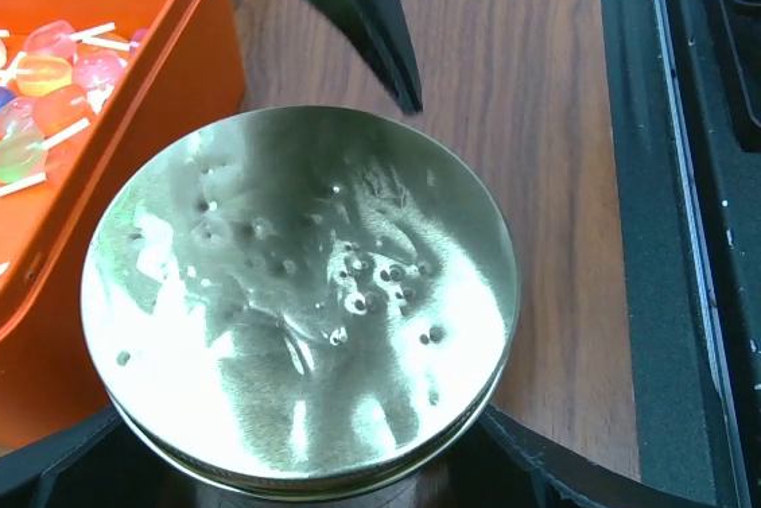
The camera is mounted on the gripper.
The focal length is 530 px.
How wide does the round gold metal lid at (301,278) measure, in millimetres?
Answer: Somewhere near 79 millimetres.
